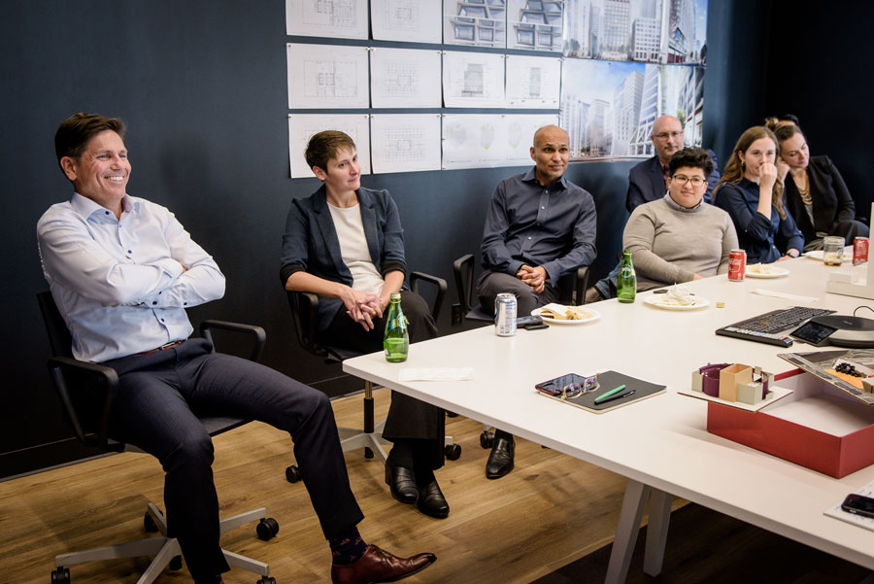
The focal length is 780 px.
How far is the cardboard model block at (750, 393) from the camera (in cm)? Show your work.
Endpoints: (737, 393), (766, 393)
Real size: about 5.8 cm
Size in pixels = 766 - 737 = 29 px
Distance from the camera = focal length * real size / size in pixels = 780 * 5.8 / 29 = 156.0 cm
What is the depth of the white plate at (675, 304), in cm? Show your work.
Endpoints: (644, 301), (709, 305)
Real size: about 22.8 cm
Size in pixels = sqrt((709 - 644)^2 + (305 - 301)^2) = 65 px
Distance from the camera = focal length * real size / size in pixels = 780 * 22.8 / 65 = 273.6 cm
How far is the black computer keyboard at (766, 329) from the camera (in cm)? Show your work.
Endpoints: (714, 332), (833, 312)
Real size: about 37.0 cm
Size in pixels = sqrt((833 - 714)^2 + (332 - 312)^2) = 121 px
Distance from the camera = focal length * real size / size in pixels = 780 * 37.0 / 121 = 238.5 cm
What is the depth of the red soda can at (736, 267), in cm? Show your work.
Endpoints: (738, 249), (736, 281)
Real size: about 13.1 cm
Size in pixels = sqrt((738 - 736)^2 + (281 - 249)^2) = 32 px
Distance from the camera = focal length * real size / size in pixels = 780 * 13.1 / 32 = 319.3 cm
